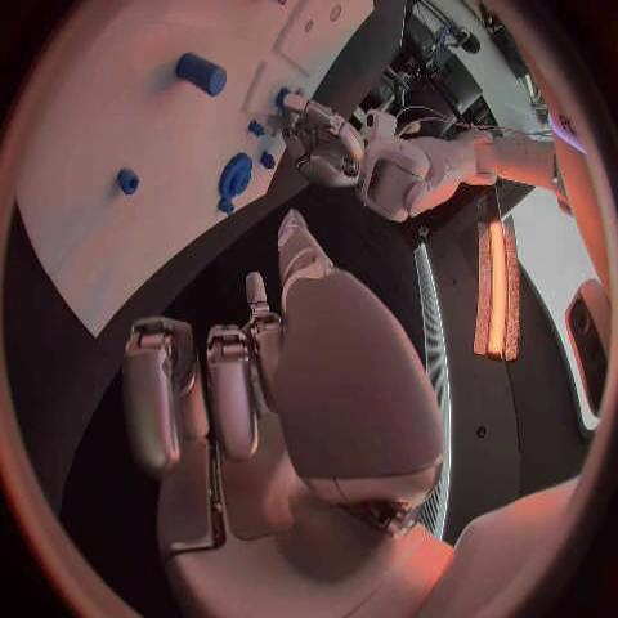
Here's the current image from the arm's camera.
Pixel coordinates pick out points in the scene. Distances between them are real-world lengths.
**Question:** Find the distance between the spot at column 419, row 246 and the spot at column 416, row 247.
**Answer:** 41mm or so.

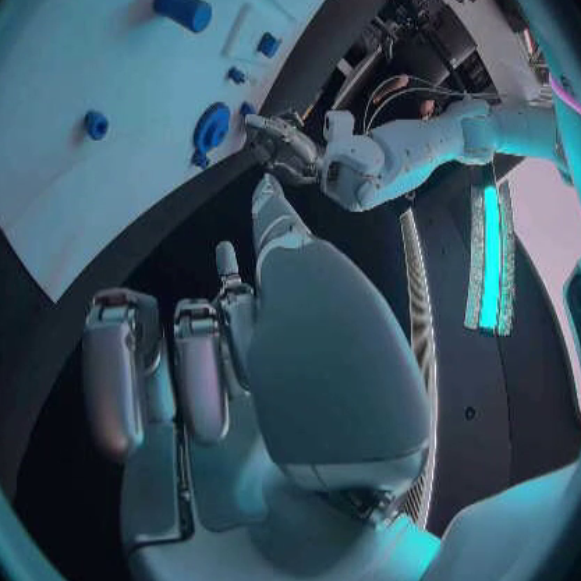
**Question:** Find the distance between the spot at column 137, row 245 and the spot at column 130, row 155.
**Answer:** 152mm or so.

